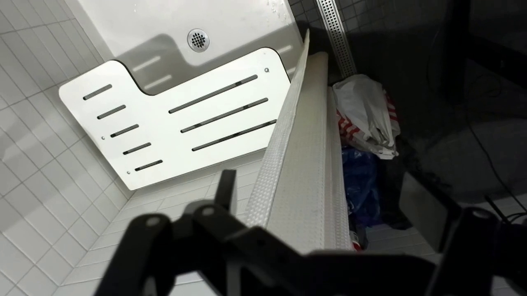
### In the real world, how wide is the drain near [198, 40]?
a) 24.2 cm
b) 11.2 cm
b

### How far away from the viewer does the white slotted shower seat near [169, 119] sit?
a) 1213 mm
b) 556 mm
a

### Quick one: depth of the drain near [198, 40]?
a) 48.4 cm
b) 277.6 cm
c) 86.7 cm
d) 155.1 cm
d

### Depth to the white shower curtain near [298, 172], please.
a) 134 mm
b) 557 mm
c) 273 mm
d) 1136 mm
b

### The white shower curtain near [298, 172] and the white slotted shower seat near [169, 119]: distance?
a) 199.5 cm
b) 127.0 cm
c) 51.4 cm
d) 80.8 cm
d

